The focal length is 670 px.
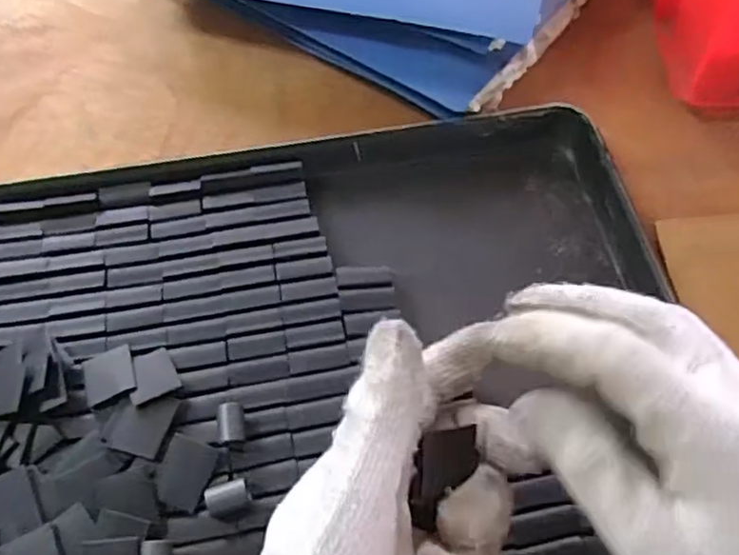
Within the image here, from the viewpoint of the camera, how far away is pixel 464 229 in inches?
17.28

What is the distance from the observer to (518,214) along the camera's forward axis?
1.451 feet

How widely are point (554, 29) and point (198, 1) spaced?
0.281m

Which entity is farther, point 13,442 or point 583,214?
point 583,214

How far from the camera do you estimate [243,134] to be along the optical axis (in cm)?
47.3

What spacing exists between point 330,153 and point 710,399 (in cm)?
29.3

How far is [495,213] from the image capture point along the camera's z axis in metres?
0.445

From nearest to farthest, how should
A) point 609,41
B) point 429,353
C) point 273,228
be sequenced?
1. point 429,353
2. point 273,228
3. point 609,41

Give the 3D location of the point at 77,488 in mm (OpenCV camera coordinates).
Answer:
(-144, 104, 326)

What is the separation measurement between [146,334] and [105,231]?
0.080 m

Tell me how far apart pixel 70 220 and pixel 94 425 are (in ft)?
0.461

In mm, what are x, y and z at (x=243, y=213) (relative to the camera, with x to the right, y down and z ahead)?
(-79, -40, 419)

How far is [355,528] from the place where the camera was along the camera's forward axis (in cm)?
21.9

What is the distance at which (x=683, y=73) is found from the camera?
46.8 cm

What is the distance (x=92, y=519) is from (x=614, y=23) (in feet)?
1.650

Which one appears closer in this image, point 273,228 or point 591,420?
point 591,420

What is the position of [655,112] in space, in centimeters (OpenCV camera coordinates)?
(20.7, -11.9, 48.9)

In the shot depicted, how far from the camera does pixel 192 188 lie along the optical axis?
42.5 centimetres

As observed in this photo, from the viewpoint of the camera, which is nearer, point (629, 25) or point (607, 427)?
point (607, 427)

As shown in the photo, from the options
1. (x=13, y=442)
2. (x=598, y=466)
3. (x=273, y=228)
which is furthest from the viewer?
(x=273, y=228)

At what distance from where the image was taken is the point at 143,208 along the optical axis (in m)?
0.418

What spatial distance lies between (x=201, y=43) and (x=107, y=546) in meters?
0.374

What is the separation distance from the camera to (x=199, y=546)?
31.3cm
